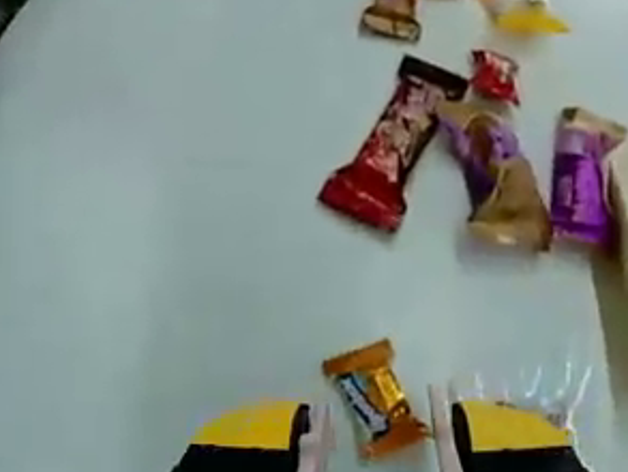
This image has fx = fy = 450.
the spot at pixel 187,342 depth value: 18 centimetres
the spot at pixel 76,382 observed depth: 17 centimetres
the spot at pixel 513,363 camera depth: 17 centimetres
camera-to-spot at pixel 592,149 distance: 19 centimetres
